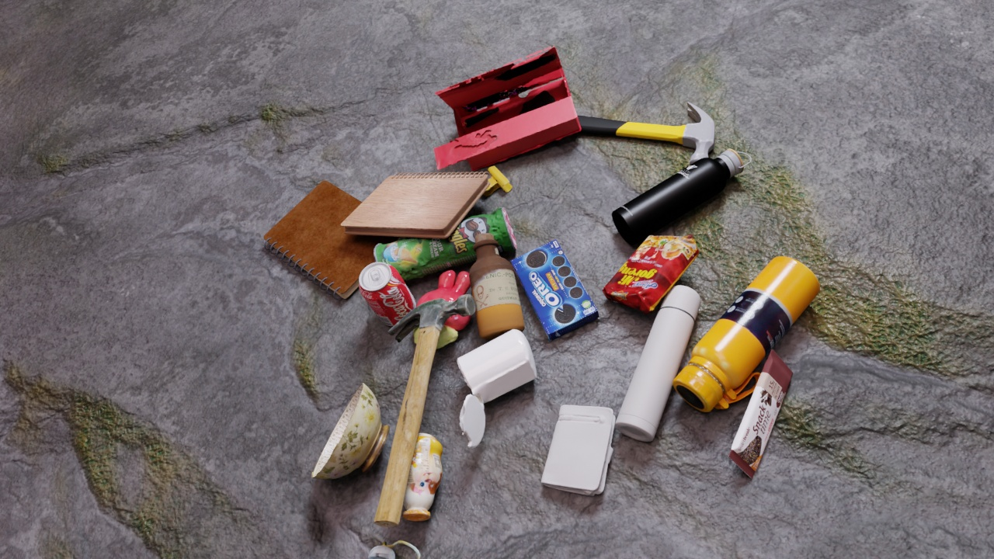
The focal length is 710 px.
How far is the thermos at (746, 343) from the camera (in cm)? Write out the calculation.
Edges: (796, 260), (693, 408)
Real span parallel to the image plane ≈ 23.9 cm
Span in pixels = √((796 - 693)² + (408 - 260)²) = 180 px
Distance = focal length · real span / span in pixels = 710 · 23.9 / 180 = 94.3 cm
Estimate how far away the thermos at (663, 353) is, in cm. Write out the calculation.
Edges: (688, 286), (632, 438)
Real span parallel to the image plane ≈ 22.0 cm
Span in pixels = √((688 - 632)² + (438 - 286)²) = 162 px
Distance = focal length · real span / span in pixels = 710 · 22.0 / 162 = 96.4 cm
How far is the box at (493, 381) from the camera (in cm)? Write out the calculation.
Edges: (528, 340), (459, 422)
Real span parallel to the image plane ≈ 14.6 cm
Span in pixels = √((528 - 459)² + (422 - 340)²) = 107 px
Distance = focal length · real span / span in pixels = 710 · 14.6 / 107 = 96.9 cm
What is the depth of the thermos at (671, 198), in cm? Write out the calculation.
Edges: (621, 236), (748, 156)
Real span parallel to the image plane ≈ 23.1 cm
Span in pixels = √((748 - 621)² + (236 - 156)²) = 150 px
Distance = focal length · real span / span in pixels = 710 · 23.1 / 150 = 109.3 cm
